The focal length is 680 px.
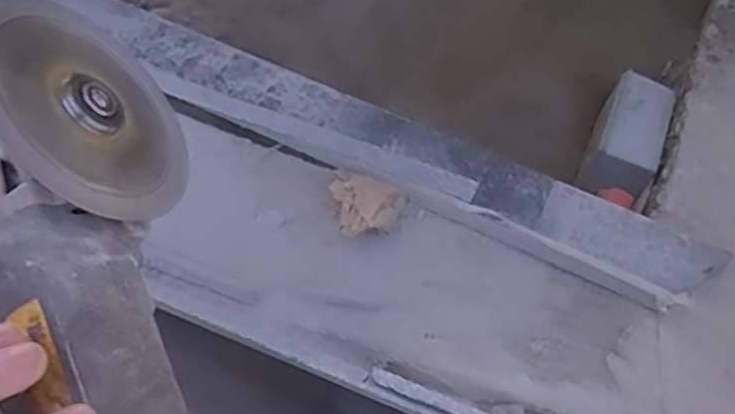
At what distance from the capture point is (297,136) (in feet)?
1.92

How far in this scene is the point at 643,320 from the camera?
51.6 cm

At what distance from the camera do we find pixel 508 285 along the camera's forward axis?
20.94 inches

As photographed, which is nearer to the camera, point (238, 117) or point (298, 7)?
point (238, 117)

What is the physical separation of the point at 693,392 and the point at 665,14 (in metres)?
0.47

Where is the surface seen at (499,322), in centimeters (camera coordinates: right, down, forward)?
(10.1, 8.8, 51.5)

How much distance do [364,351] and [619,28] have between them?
1.652 ft

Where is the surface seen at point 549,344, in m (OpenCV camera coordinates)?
(0.136, 0.103, 0.502)

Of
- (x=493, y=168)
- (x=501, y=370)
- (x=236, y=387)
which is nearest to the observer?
(x=501, y=370)

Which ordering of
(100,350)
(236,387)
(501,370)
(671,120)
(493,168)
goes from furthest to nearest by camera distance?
(236,387), (671,120), (493,168), (501,370), (100,350)

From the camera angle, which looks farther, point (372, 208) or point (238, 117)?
point (238, 117)

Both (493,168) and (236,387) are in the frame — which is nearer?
(493,168)

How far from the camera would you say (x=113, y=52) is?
315 mm

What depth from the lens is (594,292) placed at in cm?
52.7

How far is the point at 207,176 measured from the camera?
56.1 cm

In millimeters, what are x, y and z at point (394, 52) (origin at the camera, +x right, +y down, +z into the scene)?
(30, -171, 774)

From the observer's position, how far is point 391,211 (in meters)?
0.54

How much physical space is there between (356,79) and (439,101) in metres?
0.09

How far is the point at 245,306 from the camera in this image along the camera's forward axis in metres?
0.52

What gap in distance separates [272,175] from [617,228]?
0.940 ft

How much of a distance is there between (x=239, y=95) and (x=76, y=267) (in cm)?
36.9

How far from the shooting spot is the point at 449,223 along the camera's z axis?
22.27 inches

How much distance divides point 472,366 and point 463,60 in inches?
15.58
